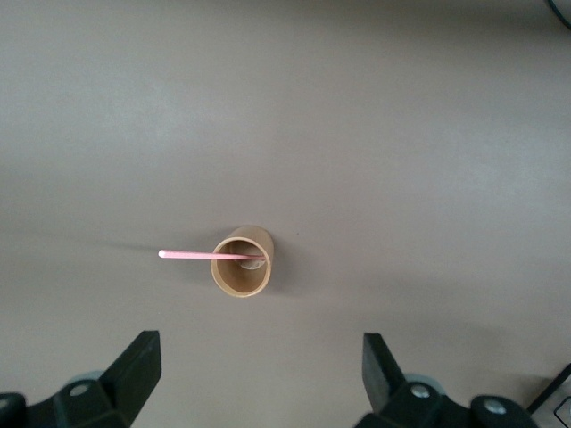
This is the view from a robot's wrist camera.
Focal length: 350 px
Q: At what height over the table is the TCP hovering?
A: 413 millimetres
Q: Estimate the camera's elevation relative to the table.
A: 569 millimetres
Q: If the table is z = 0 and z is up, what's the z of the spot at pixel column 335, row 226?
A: 0 millimetres
